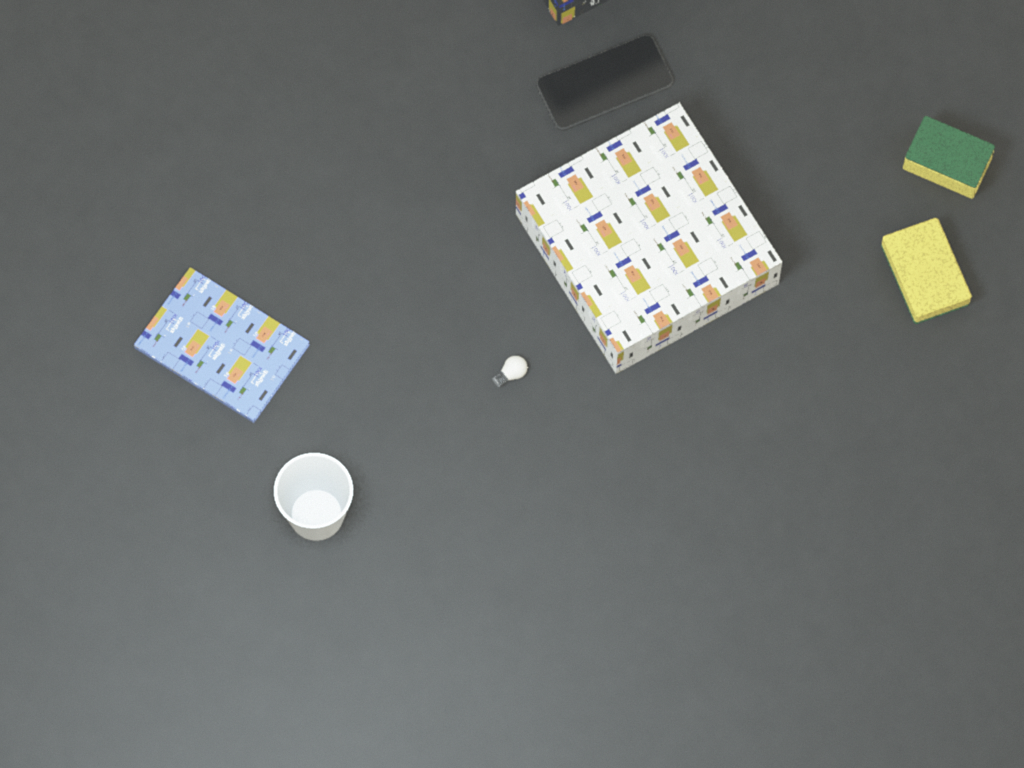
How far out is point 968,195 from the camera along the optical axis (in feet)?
17.861

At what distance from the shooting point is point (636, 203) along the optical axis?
5.365 m

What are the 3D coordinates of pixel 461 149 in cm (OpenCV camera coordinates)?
(-6.1, -28.4, 547.0)

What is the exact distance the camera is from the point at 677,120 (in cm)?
540.0

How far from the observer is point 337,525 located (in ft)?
17.262

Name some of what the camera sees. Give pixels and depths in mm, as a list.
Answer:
- bulb (511, 370): 5350 mm
- sponge (948, 157): 5425 mm

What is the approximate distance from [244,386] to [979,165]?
921mm

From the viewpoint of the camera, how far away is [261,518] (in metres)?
5.314

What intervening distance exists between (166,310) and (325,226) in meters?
0.219

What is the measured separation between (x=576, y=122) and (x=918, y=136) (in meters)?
0.413

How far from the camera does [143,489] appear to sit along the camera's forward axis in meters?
5.326

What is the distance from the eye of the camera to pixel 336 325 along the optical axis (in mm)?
5394

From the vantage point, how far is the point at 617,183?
211.54 inches

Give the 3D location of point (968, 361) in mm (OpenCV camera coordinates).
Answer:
(544, -27, 5381)

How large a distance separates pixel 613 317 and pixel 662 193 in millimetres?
168
